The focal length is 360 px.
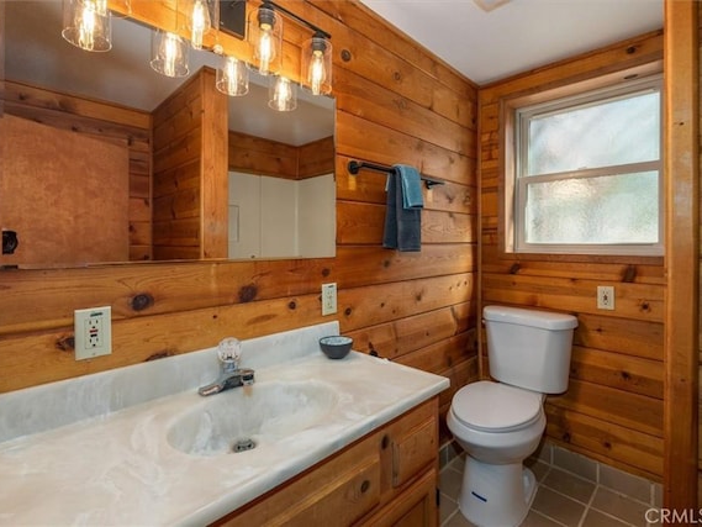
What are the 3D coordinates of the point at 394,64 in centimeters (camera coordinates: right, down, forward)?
(21, -95, 171)

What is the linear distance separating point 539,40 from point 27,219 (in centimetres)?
218

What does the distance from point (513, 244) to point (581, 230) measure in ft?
1.19

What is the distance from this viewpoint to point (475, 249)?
2293mm

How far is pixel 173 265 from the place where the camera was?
1017mm

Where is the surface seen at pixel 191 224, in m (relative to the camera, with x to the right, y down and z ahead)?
(-0.47, -0.12, 1.06)

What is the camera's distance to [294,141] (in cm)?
131

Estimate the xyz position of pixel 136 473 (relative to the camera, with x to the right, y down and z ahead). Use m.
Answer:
(-0.39, 0.38, 0.65)

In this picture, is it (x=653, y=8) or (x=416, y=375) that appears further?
(x=653, y=8)

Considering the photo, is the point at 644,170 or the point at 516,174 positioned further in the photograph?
the point at 516,174

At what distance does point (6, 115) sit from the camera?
0.78 meters

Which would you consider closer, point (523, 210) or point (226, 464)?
point (226, 464)

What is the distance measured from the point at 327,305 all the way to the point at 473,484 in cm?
112

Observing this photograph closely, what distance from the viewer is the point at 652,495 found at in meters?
1.72

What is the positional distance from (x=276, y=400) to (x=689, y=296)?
3.39 ft

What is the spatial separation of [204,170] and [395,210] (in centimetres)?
82

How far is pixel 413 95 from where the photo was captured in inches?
71.6

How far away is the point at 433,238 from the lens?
1.94 m

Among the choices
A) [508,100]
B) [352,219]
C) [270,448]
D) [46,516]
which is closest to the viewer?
[46,516]

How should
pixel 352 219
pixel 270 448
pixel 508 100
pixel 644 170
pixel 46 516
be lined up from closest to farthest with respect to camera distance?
pixel 46 516 < pixel 270 448 < pixel 352 219 < pixel 644 170 < pixel 508 100

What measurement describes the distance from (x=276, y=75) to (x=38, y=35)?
64 cm

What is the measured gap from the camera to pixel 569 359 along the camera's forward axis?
188 cm

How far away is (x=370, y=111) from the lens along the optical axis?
158cm
